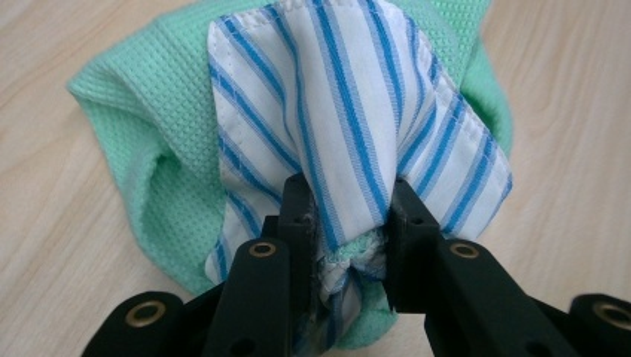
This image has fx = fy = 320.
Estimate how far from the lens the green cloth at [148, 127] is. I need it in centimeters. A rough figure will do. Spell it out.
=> Ten centimetres.
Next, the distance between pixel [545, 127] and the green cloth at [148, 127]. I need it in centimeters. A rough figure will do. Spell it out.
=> Sixteen centimetres.
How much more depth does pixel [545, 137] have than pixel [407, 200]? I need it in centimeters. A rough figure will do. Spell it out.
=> Six centimetres.
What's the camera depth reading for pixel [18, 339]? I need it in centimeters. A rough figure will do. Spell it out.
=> Ten centimetres.
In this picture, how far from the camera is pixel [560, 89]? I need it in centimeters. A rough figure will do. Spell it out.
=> Fifteen centimetres.
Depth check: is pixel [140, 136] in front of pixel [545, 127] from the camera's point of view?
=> Yes.
